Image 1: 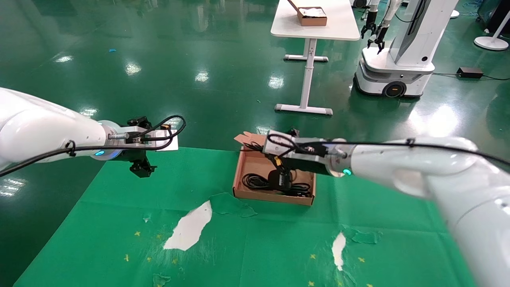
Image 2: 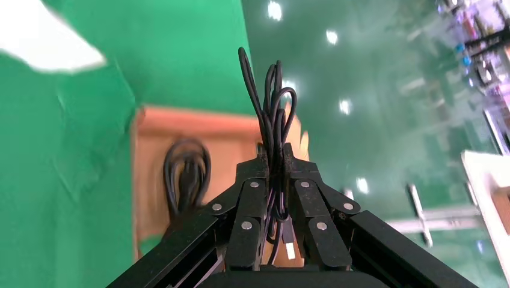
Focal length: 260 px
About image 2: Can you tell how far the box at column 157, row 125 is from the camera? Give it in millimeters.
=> 308 millimeters.
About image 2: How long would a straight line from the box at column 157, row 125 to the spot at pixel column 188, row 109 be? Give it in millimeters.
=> 59 millimeters.
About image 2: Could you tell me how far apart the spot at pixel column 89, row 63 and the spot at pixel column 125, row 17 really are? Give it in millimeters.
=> 87 millimeters.
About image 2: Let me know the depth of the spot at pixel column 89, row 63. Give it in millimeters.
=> 292 millimeters.
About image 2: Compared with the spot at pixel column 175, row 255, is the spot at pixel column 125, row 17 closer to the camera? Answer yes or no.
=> No.
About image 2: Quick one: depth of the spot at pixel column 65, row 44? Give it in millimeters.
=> 282 millimeters.
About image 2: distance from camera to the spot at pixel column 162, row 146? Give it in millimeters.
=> 317 millimeters.
